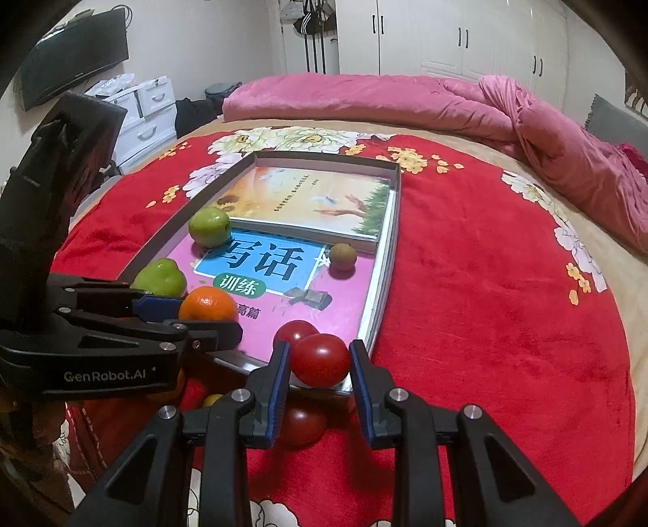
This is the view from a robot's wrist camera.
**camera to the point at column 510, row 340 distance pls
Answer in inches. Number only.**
6.0

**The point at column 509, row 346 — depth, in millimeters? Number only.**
151

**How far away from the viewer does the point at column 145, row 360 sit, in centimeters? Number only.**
6.9

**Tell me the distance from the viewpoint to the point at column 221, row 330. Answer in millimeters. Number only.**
136

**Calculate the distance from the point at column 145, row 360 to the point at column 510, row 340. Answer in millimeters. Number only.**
231

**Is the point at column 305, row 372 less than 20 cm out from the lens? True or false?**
true

